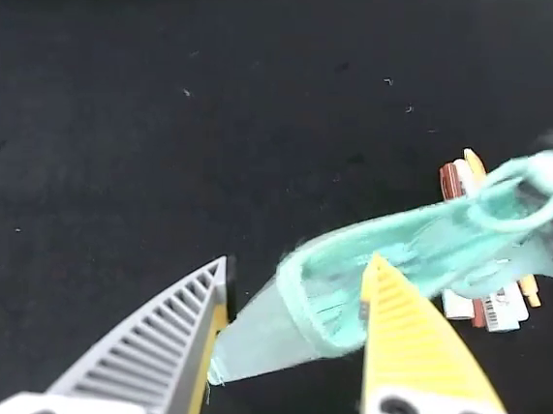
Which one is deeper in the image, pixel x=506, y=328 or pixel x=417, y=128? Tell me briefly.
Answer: Pixel x=417, y=128 is further.
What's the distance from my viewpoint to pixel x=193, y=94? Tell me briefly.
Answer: That's 364 millimeters.
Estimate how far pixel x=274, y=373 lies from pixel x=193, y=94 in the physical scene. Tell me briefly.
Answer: Close to 228 millimeters.
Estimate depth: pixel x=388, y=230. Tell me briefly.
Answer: Roughly 140 millimeters from the viewpoint.
